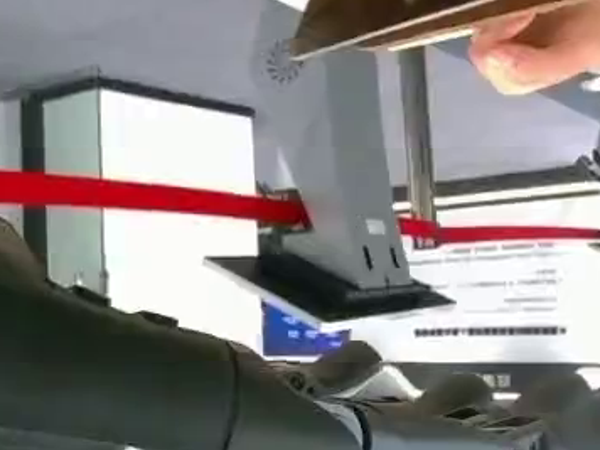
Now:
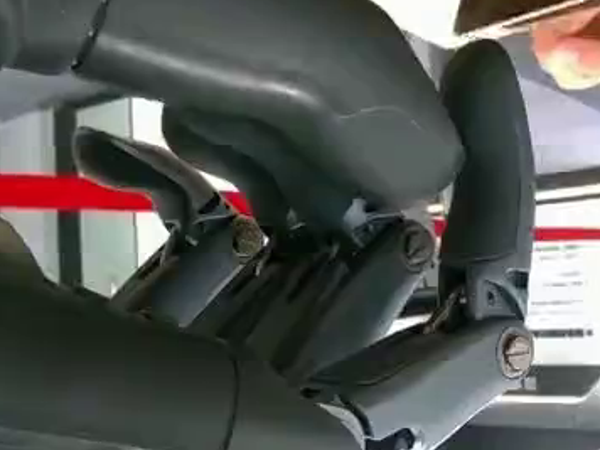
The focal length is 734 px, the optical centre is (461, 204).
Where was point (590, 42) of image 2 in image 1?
[525, 49]
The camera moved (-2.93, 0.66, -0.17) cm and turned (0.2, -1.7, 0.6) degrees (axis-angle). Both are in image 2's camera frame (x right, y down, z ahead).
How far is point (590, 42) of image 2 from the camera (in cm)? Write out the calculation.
Same point in image 1: (525, 49)
Lens distortion: small
Without the rotation = (525, 49) rotated by (-0.2, 1.7, -0.6) degrees = (545, 50)
Parallax in x = 545 - 590 = -45 px
Pixels from centre = 545 - 461 = 84 px
Depth = (focal length × move right - pixels from centre × move ahead) / parallax = (734 × (-2.93) - 84 × (-0.17)) / (-45) = (-2150.62 - (-14.28)) / (-45) = -2136.34 / (-45) = 47.5 cm
